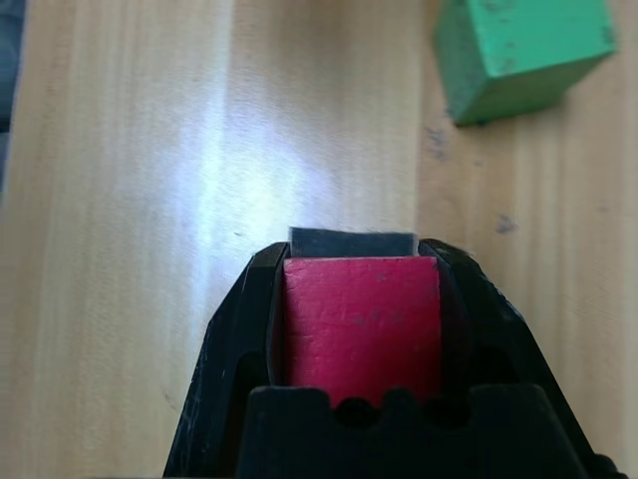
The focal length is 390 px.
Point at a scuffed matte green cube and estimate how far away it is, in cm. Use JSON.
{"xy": [510, 55], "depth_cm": 11.8}
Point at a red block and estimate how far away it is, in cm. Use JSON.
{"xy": [362, 321], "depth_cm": 9.7}
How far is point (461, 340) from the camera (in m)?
0.09
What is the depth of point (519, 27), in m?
0.12
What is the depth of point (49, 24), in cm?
17.2
